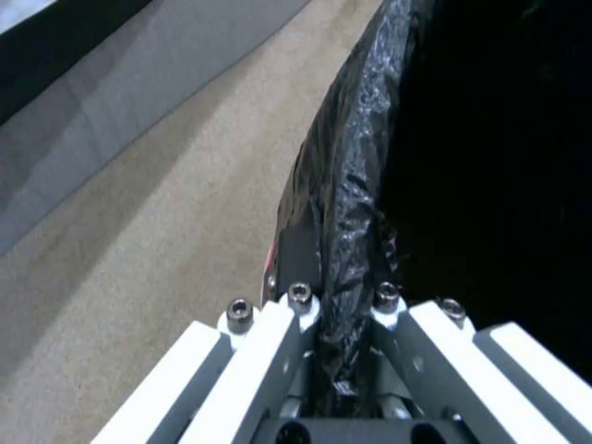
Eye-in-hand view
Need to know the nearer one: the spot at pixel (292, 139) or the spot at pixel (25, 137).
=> The spot at pixel (25, 137)
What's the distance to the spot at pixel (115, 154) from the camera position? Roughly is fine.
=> ~56 cm
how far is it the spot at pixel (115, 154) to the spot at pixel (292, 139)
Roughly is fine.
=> ~34 cm
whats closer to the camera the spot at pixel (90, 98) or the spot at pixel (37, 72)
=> The spot at pixel (37, 72)
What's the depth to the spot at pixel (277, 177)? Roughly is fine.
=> ~58 cm
